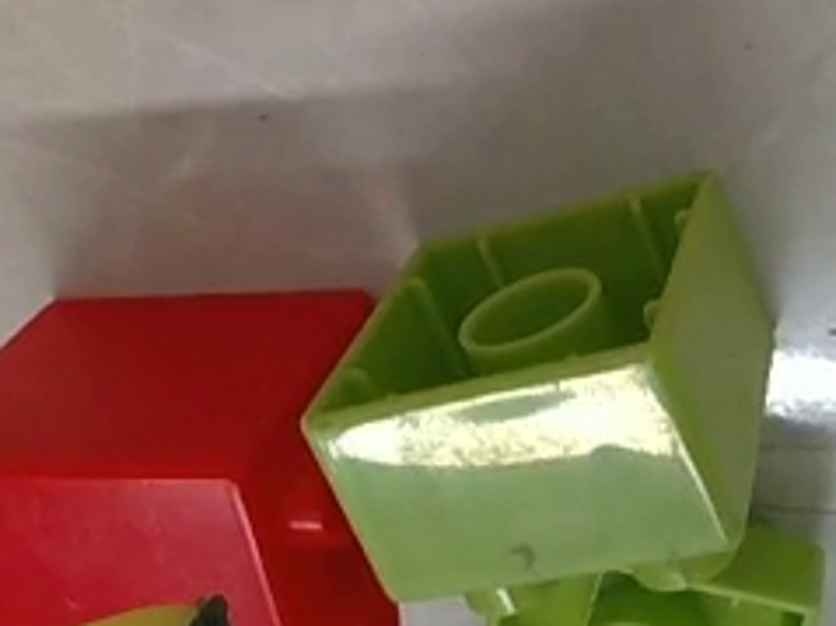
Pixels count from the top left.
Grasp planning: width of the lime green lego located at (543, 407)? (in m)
0.040 metres.

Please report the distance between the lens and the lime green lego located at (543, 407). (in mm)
104 millimetres.

